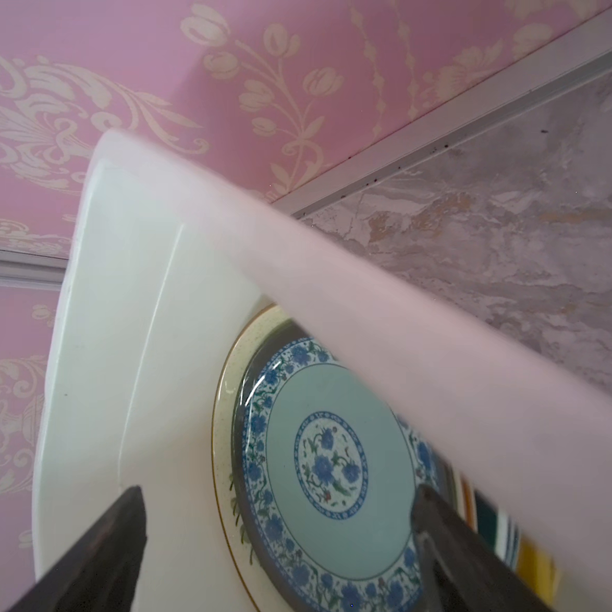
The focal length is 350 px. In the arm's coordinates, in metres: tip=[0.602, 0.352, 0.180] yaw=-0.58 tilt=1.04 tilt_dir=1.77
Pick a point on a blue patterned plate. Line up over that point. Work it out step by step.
Blue patterned plate: at (330, 465)
Spot straight below the gripper: (433, 457)
Error right in the image ≈ -0.067 m
Error up in the image ≈ -0.015 m
Image right, in the arm's axes = (cos(yaw), sin(yaw)) = (cos(-0.58), sin(-0.58)) = (0.836, -0.548)
Image up, in the arm's axes = (-sin(yaw), cos(yaw)) = (0.548, 0.836)
Move = error right × image right + error up × image up = -0.067 × (0.836, -0.548) + (-0.015) × (0.548, 0.836) = (-0.064, 0.024) m
Goal = tip + move = (0.602, 0.352) + (-0.064, 0.024) = (0.538, 0.376) m
Distance to move = √((-0.064)² + 0.024²) = 0.068 m
Lined up before the move (within 0.02 m)? 0.068 ≥ 0.02, so no
